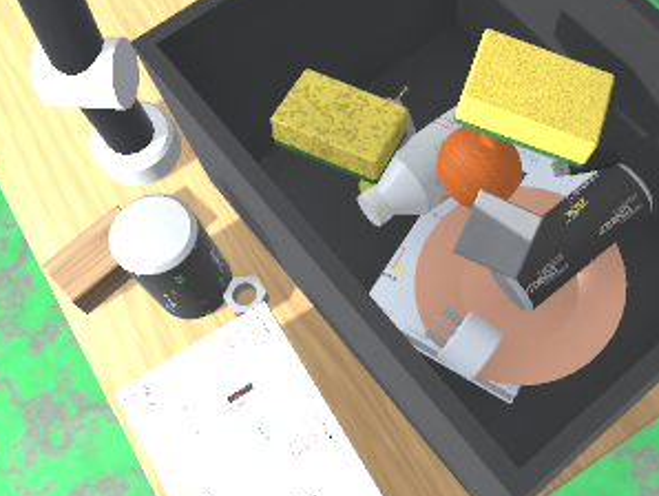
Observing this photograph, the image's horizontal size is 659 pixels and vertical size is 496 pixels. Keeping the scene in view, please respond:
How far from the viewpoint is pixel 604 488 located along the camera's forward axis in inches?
57.95

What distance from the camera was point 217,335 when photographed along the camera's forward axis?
0.701m

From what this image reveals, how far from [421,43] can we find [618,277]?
1.032 feet

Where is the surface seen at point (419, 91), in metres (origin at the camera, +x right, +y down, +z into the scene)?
(0.086, -0.150, 0.833)

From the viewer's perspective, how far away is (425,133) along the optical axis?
709 mm

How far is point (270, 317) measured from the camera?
2.298ft

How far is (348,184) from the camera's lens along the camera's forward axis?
0.806 metres

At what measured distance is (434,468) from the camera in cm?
70.5

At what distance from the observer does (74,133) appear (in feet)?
2.839

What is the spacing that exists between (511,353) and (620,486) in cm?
92.8

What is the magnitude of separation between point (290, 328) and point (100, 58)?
26.5 cm

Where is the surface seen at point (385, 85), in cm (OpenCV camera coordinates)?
(5.5, -15.7, 84.1)

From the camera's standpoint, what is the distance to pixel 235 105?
2.414 feet

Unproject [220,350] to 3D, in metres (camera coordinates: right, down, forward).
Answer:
(-0.082, 0.079, 0.696)

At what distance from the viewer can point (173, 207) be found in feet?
2.247
